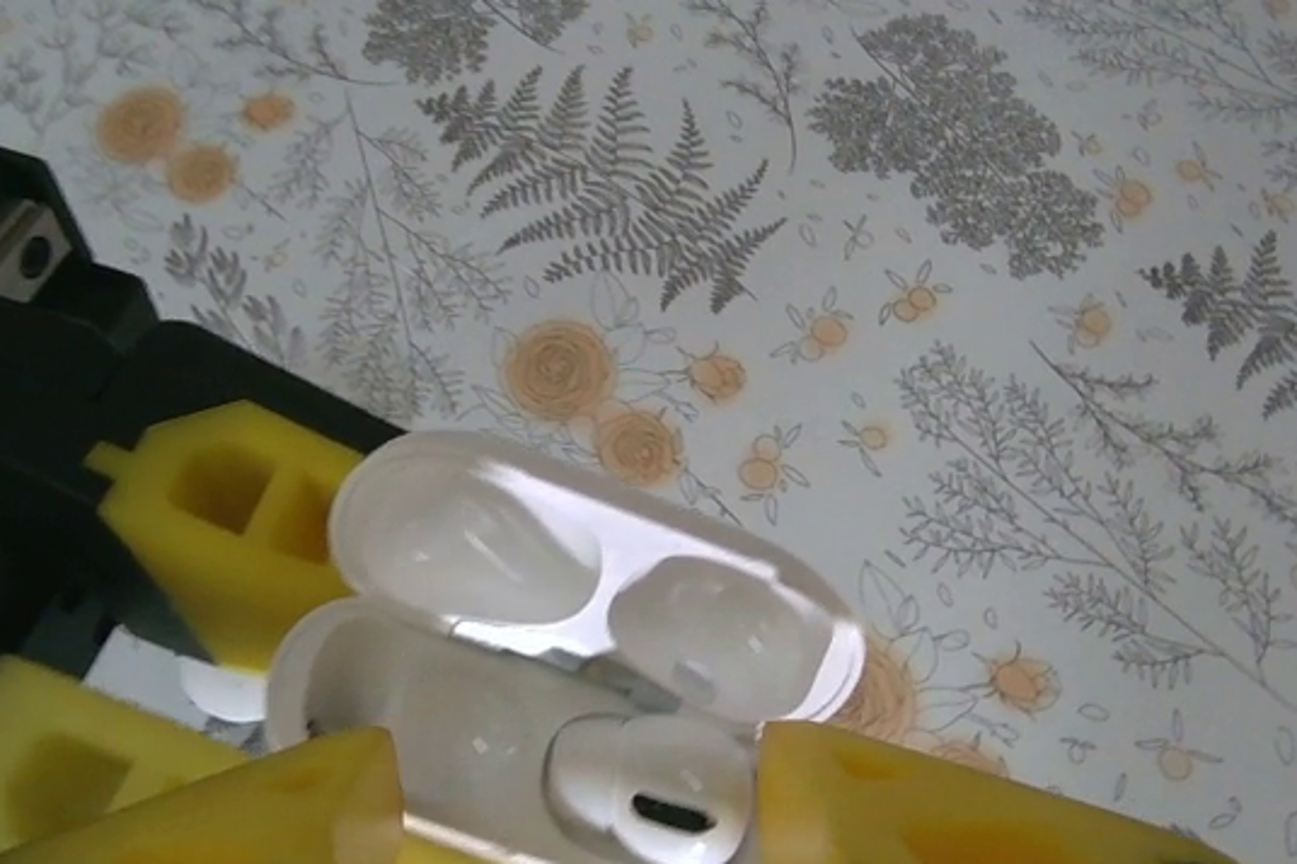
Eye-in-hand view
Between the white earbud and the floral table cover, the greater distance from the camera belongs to the floral table cover.
